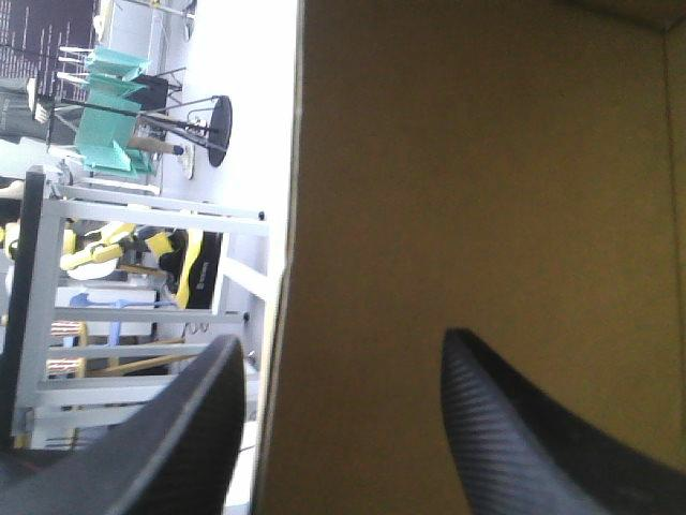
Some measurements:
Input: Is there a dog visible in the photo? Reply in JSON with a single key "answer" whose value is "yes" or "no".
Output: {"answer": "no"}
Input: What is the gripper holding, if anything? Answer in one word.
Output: Nothing
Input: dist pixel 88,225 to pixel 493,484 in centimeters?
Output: 252 cm
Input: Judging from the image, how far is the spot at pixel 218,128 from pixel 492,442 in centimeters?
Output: 286 cm
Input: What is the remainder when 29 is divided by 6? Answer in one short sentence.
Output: The remainder is 5.
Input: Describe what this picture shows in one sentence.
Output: Two blurry dark gripper fingers are in front of a large plain brown surface, with a sideways view of a workshop-like room at the left, including a metal frame, yellow-and-black items and a teal seat.
